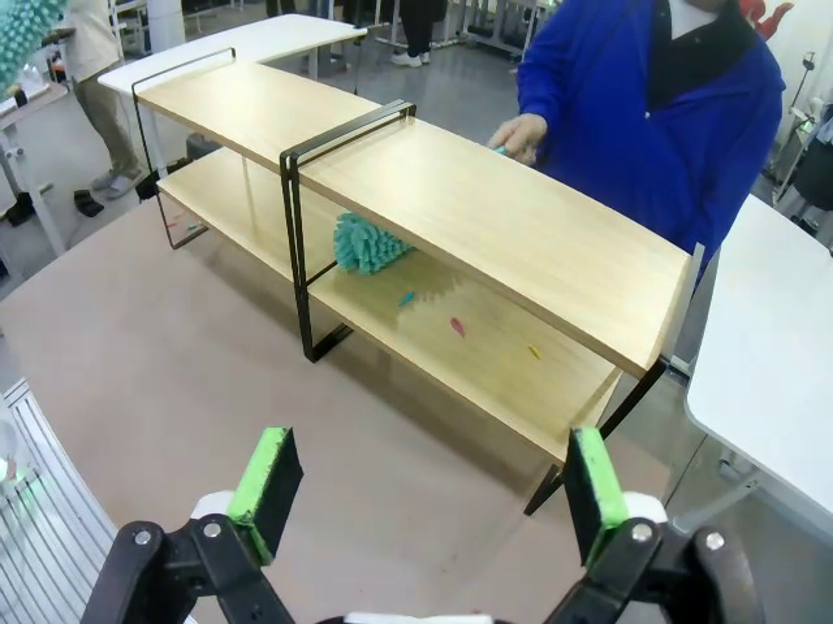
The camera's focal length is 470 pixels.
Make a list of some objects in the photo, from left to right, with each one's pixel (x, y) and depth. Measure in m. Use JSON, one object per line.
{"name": "white table", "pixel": [266, 40], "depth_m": 1.796}
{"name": "white table", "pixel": [762, 380], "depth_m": 0.800}

